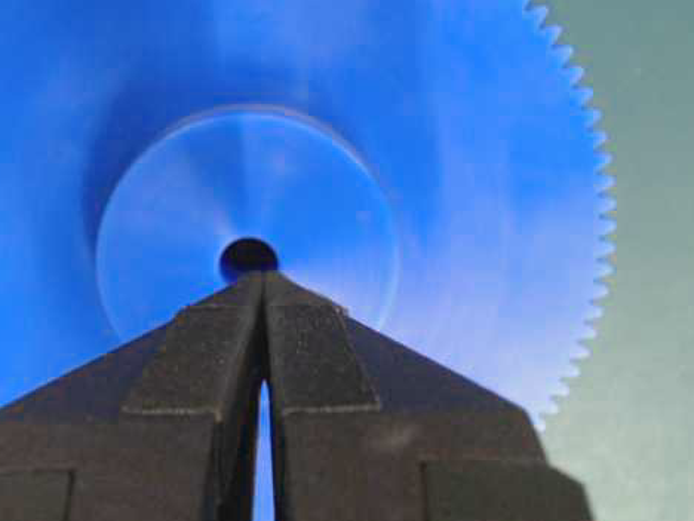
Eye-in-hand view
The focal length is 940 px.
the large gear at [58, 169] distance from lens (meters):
0.189
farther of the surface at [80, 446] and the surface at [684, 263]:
surface at [684, 263]
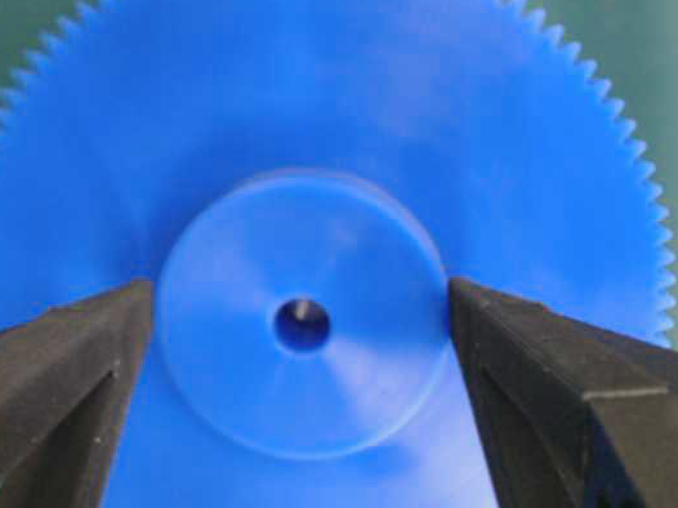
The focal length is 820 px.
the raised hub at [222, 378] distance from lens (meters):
0.167
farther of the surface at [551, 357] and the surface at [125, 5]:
surface at [125, 5]
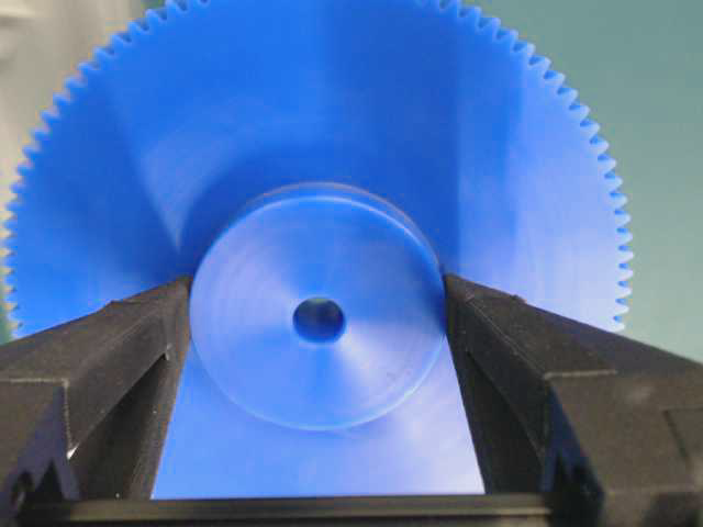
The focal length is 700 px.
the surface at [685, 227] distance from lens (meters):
0.281
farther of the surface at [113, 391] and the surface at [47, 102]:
surface at [47, 102]
